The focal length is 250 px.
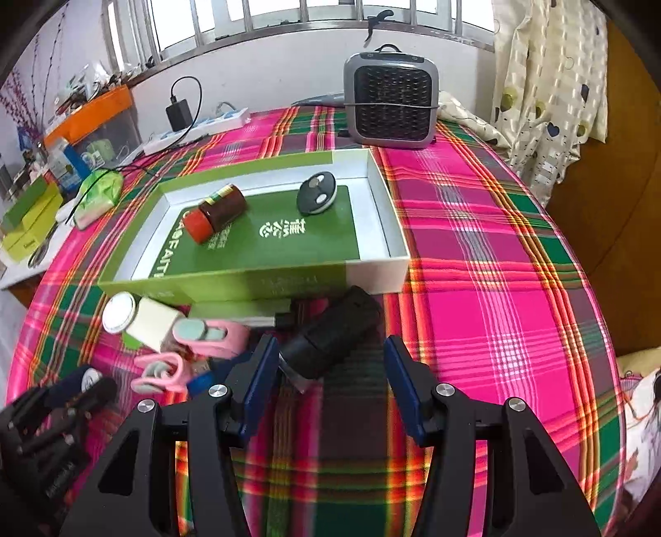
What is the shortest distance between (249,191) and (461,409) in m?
0.261

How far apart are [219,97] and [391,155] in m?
0.548

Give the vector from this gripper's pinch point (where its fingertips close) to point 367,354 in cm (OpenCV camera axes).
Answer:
(2.2, 0.9, 1.5)

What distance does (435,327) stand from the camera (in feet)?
0.491

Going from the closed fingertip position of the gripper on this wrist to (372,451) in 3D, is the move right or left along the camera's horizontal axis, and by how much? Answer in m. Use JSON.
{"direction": "right", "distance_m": 0.022}

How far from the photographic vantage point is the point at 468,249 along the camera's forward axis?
186 mm

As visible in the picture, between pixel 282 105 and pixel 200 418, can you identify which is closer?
pixel 200 418

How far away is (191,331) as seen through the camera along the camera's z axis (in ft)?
0.448

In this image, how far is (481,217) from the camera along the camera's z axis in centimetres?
21.0

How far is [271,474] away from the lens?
4.07 inches

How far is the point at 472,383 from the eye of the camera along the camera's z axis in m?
0.124

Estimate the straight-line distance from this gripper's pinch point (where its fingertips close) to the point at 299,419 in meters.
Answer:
0.045

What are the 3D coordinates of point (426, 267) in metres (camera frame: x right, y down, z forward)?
(0.072, -0.008, 0.178)

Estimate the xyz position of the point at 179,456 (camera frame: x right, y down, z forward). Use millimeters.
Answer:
(-91, 109, 106)

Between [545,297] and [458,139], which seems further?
[458,139]

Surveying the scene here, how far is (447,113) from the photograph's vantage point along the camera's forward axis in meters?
0.373

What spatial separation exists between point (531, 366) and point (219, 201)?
0.273 metres

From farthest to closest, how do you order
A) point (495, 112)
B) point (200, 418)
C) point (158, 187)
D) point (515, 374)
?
1. point (495, 112)
2. point (158, 187)
3. point (515, 374)
4. point (200, 418)

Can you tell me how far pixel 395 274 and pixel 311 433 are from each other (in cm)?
10.4

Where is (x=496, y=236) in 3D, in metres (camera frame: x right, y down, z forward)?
(0.153, -0.038, 0.194)

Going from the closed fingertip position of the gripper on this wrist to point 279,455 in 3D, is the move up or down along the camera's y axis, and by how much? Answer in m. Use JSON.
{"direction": "down", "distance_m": 0.059}

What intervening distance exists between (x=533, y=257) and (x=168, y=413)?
273 millimetres

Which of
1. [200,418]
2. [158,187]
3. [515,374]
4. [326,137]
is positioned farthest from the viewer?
[326,137]

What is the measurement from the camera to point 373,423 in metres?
0.119

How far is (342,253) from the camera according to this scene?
0.623 feet

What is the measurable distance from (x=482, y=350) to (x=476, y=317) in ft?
0.078

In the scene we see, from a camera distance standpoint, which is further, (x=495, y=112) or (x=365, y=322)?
(x=495, y=112)
